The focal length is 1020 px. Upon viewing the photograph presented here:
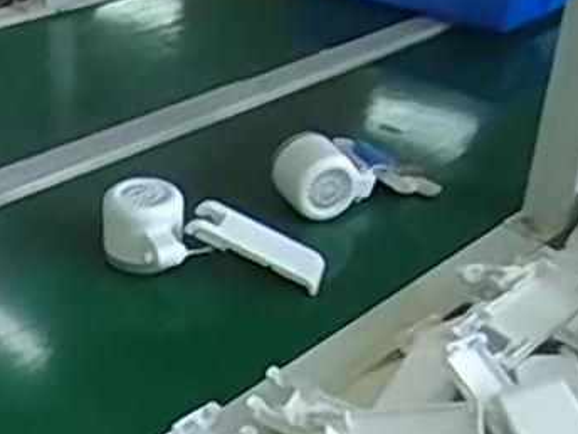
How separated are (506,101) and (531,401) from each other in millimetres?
765

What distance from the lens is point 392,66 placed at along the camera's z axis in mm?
1331

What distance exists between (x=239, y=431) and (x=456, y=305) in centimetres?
18.5

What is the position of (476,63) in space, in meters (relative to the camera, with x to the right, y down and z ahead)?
(0.223, -0.184, 1.245)

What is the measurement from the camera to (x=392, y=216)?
2.862 feet

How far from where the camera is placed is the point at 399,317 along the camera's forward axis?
0.671 meters

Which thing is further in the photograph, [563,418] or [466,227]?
[466,227]

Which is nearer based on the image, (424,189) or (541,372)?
(541,372)

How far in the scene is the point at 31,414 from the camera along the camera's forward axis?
31.38 inches

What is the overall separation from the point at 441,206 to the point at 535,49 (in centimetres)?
37.1

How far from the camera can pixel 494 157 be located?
1.339 meters

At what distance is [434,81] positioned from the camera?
1304 mm

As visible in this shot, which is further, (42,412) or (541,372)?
(42,412)

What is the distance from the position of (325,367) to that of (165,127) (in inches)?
13.52

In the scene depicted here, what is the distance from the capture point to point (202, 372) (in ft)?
3.084

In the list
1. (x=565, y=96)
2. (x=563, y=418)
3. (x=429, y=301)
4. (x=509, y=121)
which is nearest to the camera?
(x=563, y=418)

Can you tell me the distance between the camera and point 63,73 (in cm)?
123.7

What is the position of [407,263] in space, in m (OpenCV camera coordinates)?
(0.100, 0.039, 0.875)

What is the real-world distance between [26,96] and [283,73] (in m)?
0.330

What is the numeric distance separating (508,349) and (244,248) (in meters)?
0.205

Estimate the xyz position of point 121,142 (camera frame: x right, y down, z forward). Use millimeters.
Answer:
(-146, -65, 883)

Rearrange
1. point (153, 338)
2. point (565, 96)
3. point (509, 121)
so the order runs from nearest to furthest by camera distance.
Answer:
point (565, 96) → point (153, 338) → point (509, 121)

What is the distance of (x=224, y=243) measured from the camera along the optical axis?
72.2 cm
